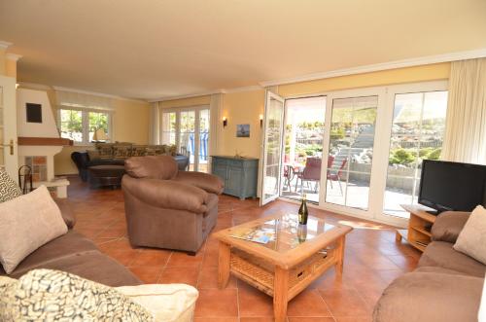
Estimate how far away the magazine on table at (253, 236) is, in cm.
190.5
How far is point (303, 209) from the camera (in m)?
2.213
